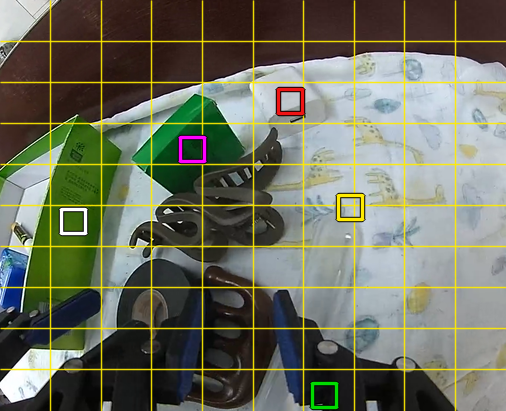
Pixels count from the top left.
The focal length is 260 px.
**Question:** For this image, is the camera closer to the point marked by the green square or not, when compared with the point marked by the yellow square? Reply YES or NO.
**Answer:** YES

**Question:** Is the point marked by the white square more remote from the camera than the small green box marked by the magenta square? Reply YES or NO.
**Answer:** YES

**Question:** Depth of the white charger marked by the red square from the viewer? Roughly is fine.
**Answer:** 16 centimeters

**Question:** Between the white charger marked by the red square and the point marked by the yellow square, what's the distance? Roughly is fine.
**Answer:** 7 centimeters

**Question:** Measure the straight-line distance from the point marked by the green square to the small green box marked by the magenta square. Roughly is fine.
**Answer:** 13 centimeters

